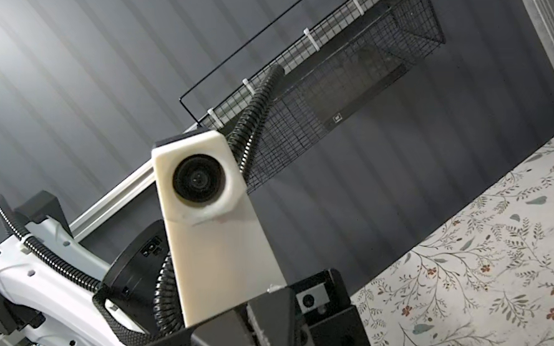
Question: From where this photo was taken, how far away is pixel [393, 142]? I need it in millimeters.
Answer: That's 760 mm.

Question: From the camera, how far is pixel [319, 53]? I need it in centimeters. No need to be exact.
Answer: Around 70 cm.

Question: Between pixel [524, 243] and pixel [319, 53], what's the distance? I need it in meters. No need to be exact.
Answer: 0.42 m

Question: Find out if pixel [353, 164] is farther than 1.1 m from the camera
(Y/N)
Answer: N

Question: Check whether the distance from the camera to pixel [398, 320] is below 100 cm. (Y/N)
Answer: Y

